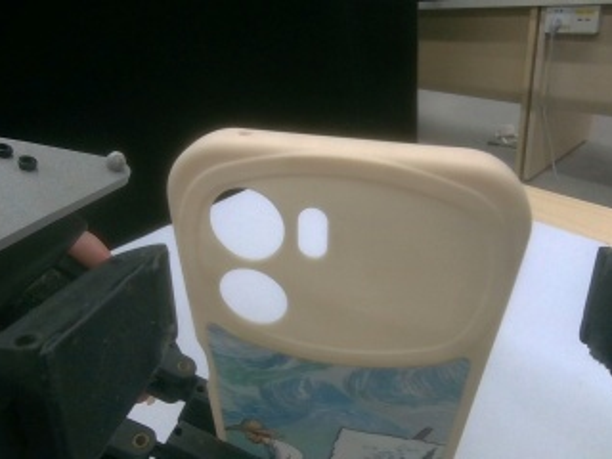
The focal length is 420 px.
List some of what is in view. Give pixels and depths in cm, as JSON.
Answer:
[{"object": "case", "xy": [354, 278], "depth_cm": 9.6}]

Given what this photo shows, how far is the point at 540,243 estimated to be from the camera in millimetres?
359

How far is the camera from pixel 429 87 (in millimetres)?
1900

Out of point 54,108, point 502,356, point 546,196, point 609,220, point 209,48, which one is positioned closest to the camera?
point 502,356

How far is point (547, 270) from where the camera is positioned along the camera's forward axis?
1.078 ft

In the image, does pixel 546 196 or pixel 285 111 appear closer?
pixel 546 196

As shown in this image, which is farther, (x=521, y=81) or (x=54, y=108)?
(x=521, y=81)

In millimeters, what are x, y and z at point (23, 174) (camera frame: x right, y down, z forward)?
(-77, -15, 119)

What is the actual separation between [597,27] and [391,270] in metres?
1.64

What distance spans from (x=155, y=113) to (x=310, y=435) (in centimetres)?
103.4

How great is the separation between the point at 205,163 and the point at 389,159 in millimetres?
39

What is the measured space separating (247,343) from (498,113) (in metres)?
2.60

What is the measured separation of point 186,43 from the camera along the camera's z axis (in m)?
1.06

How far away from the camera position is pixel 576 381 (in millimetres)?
243

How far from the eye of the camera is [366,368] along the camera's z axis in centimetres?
10.8

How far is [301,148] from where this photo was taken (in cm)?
8.4

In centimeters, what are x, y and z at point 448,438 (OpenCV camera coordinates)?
(4.1, 6.0, 11.6)

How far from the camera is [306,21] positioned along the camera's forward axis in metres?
1.31
